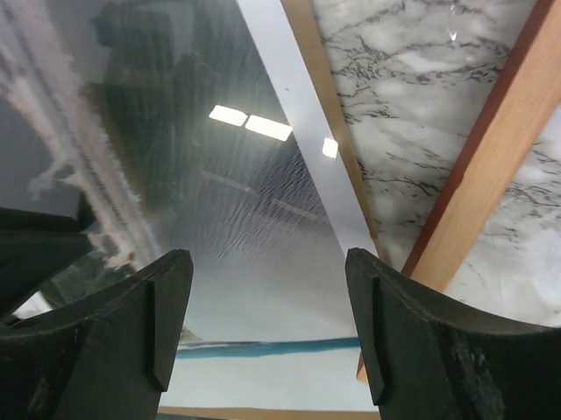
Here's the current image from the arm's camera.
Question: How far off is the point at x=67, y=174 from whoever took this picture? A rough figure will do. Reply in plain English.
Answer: Relative to the camera, the point at x=67, y=174 sits at a depth of 22 cm.

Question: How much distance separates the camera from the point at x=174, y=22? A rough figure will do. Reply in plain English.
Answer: The distance between the lens and the point at x=174, y=22 is 15 cm.

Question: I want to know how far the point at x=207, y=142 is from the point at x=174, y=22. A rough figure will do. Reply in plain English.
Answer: A straight line from the point at x=207, y=142 to the point at x=174, y=22 would be 5 cm long.

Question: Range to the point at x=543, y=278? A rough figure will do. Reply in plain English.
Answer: Relative to the camera, the point at x=543, y=278 sits at a depth of 15 cm.

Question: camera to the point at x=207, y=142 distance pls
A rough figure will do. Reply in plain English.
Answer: The distance between the camera and the point at x=207, y=142 comes out to 17 cm.

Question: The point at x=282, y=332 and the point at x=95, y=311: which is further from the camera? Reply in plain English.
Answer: Between the point at x=282, y=332 and the point at x=95, y=311, the more distant from the lens is the point at x=282, y=332.

